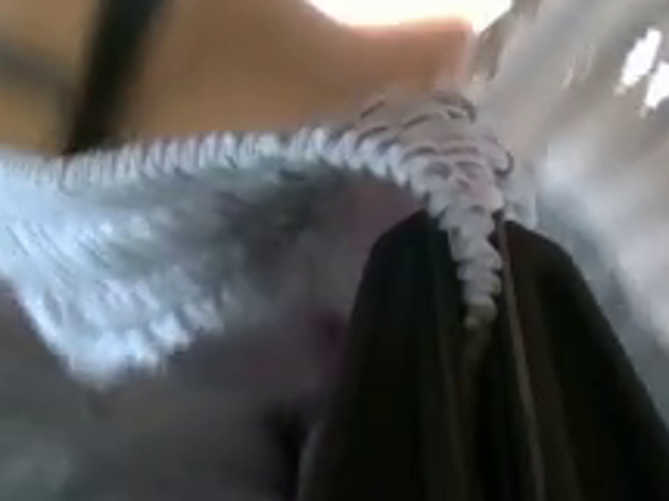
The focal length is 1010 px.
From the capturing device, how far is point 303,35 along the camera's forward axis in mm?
744

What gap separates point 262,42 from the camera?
729 mm

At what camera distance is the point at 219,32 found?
72.4 centimetres

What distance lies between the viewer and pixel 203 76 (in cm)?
72.2
